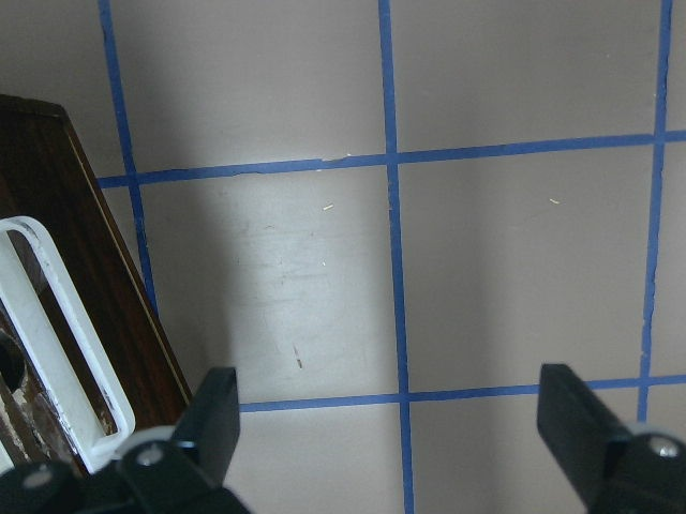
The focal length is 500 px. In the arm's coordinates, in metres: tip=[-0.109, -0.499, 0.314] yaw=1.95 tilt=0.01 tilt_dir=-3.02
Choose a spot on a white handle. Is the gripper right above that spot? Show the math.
White handle: at (97, 447)
Spot straight below the gripper: (370, 232)
Error right in the picture ≈ -0.186 m
Error up in the picture ≈ -0.118 m
Picture right, in the arm's axes = (cos(yaw), sin(yaw)) = (cos(1.95), sin(1.95)) = (-0.370, 0.929)
Picture up, in the arm's axes = (-sin(yaw), cos(yaw)) = (-0.929, -0.370)
Move = error right × picture right + error up × picture up = -0.186 × (-0.370, 0.929) + (-0.118) × (-0.929, -0.370) = (0.178, -0.129) m
Goal = tip + move = (-0.109, -0.499) + (0.178, -0.129) = (0.069, -0.628) m
Distance to move = √(0.178² + (-0.129)²) = 0.220 m
Lined up (within 0.02 m)? 0.220 ≥ 0.02, so no
